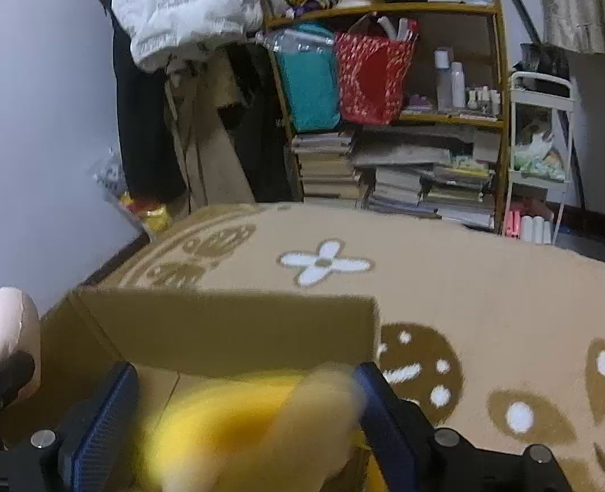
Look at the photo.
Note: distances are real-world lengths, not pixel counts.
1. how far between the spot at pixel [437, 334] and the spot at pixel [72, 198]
1.189 m
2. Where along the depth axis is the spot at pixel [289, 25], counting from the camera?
0.908 m
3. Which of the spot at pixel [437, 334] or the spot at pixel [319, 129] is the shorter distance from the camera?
The spot at pixel [437, 334]
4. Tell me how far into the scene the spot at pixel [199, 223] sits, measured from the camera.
0.596 m
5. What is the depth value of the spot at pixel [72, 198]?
1.026 m
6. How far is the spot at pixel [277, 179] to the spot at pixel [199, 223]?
0.663 m
